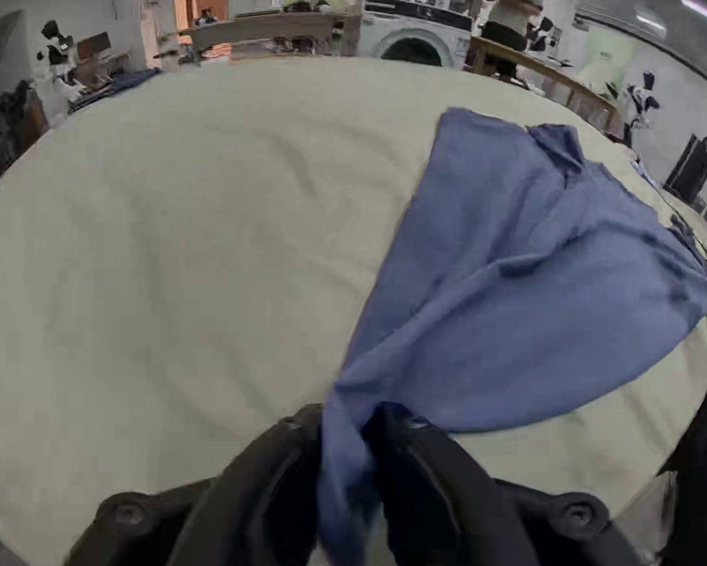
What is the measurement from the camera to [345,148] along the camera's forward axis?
0.239 m

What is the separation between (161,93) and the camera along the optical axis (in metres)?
0.393

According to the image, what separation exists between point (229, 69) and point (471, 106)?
580 mm

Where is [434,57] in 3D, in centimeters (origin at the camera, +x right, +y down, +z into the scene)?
(43.0, -118.9, 110.2)

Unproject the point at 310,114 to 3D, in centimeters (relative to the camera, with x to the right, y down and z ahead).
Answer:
(-5.0, -20.1, 28.8)

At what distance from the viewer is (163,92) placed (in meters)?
0.399

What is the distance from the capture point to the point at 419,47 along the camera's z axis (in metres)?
1.054

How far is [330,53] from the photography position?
48.44 inches

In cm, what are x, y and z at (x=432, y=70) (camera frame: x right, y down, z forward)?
(25.3, -67.5, 69.1)

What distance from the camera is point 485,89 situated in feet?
2.012

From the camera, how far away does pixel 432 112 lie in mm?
350

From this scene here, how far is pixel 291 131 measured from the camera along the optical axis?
25.4 centimetres

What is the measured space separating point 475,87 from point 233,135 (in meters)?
0.705

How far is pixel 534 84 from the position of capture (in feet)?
10.087

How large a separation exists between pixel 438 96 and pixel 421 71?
32.9cm

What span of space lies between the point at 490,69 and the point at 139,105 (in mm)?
2811
